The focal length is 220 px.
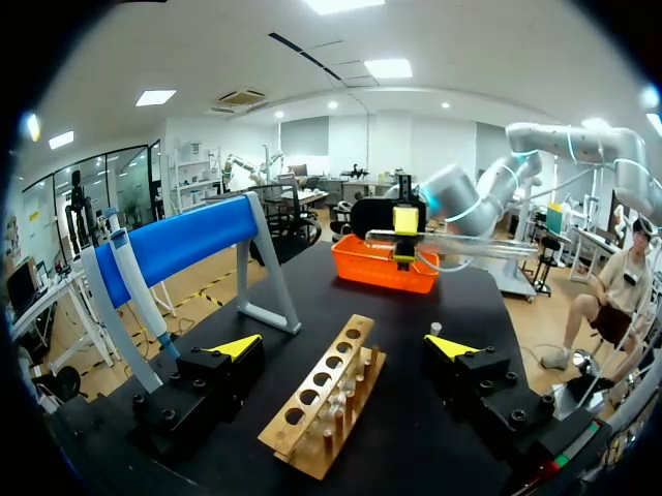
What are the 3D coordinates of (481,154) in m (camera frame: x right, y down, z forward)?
(3.228, -2.421, 3.918)

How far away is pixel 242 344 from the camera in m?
0.092

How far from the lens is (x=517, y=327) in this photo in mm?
1365

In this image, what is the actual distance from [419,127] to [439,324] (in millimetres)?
5167

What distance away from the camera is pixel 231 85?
2313mm

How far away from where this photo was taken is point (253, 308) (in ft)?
1.522

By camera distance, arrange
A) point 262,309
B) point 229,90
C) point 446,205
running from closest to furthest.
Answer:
point 446,205, point 262,309, point 229,90

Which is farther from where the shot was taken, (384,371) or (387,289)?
(387,289)

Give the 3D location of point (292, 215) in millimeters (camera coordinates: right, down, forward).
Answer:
(-426, -372, 1826)

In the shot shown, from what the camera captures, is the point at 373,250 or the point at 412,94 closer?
the point at 373,250

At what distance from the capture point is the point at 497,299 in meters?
0.516

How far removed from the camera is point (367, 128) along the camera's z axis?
15.349ft

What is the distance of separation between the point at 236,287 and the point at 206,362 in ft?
7.111

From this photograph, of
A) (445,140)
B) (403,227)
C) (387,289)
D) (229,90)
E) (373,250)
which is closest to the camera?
(403,227)

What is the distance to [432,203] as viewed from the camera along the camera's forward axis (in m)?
0.424

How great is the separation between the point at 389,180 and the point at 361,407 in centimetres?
413.6

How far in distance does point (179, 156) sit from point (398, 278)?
4774 mm

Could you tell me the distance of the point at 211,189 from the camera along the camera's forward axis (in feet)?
13.442

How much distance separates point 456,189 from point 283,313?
42.2 centimetres

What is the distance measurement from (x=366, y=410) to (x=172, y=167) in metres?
4.928

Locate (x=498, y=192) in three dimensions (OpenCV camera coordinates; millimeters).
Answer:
(371, -158, 410)

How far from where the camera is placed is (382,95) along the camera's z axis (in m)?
3.216

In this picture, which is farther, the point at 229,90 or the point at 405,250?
the point at 229,90
